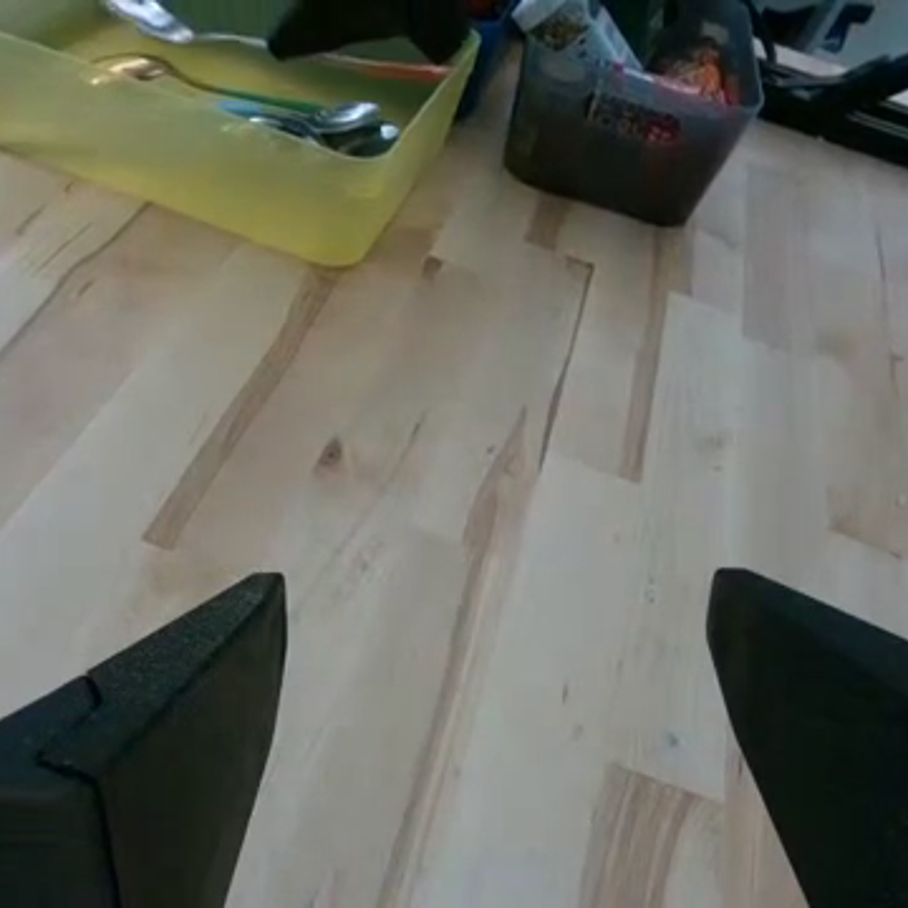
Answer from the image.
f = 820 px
From the wrist camera's view, toward which side should the dark bin at (619,142) be moved to get in line with the gripper? left
Which way sideways should the yellow bin at (145,137) move so that it sits halfway across the photo horizontally? right
